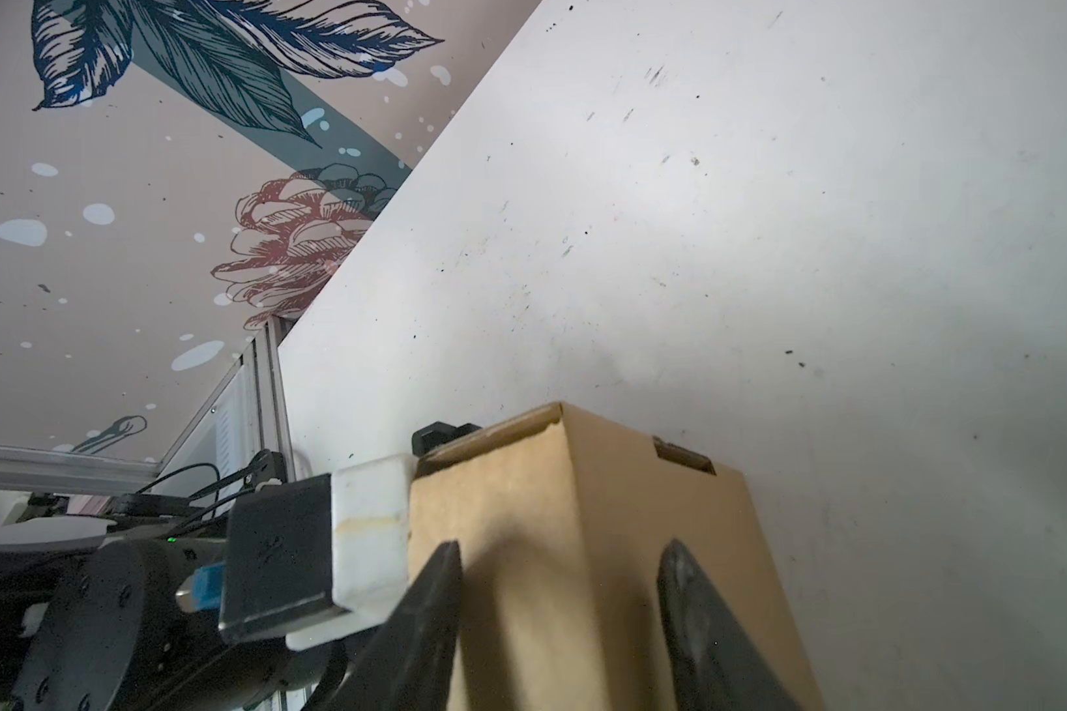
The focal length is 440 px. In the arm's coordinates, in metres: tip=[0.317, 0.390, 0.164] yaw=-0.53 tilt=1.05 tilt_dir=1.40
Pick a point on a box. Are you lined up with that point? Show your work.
Box: pixel (562, 497)
Going straight down, the gripper lands at: (563, 565)
Error right in the picture ≈ 0.004 m
Error up in the picture ≈ 0.011 m
Picture right, in the arm's axes = (cos(yaw), sin(yaw)) = (cos(-0.53), sin(-0.53)) = (0.863, -0.506)
Picture up, in the arm's axes = (-sin(yaw), cos(yaw)) = (0.506, 0.863)
Move = error right · picture right + error up · picture up = 0.004 · (0.863, -0.506) + 0.011 · (0.506, 0.863) = (0.009, 0.007) m
New position = tip + move = (0.317, 0.390) + (0.009, 0.007) = (0.326, 0.397) m
Distance to move = √(0.009² + 0.007²) = 0.011 m
Lined up (within 0.02 m)? 0.011 < 0.02, so yes
